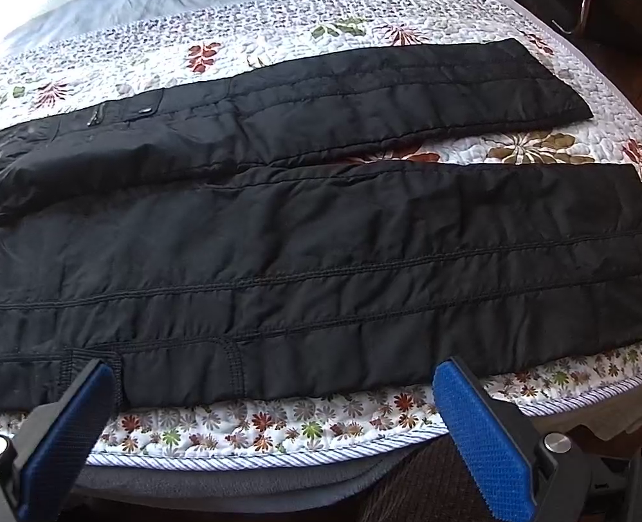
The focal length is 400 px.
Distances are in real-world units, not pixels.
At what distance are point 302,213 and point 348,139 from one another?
105 mm

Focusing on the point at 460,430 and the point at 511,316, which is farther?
the point at 511,316

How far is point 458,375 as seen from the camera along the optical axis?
0.10m

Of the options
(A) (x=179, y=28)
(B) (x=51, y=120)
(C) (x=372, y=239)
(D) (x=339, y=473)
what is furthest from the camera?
(A) (x=179, y=28)

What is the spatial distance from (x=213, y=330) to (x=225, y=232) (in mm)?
85

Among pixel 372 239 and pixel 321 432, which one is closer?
pixel 321 432

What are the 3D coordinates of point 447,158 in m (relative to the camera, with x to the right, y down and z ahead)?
(0.131, -0.102, 0.381)

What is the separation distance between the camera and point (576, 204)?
32.9 centimetres

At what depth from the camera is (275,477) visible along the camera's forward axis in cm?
23.9

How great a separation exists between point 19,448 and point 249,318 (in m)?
0.22

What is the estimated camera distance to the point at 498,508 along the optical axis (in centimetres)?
7.3

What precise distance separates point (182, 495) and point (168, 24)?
0.78 m

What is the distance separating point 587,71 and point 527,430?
72.9 cm

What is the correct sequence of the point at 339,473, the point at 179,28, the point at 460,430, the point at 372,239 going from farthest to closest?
the point at 179,28
the point at 372,239
the point at 339,473
the point at 460,430

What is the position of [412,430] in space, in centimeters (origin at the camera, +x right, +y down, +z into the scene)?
(6.3, 11.3, 24.3)

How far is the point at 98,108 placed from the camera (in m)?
0.44

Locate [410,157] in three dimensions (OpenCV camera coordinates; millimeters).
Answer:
(92, -103, 383)

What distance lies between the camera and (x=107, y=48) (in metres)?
0.59

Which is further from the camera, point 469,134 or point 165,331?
point 469,134

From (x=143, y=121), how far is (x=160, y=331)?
27.3 cm

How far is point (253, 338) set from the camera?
0.897 ft

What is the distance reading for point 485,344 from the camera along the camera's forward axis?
0.27m

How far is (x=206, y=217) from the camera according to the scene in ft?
1.07
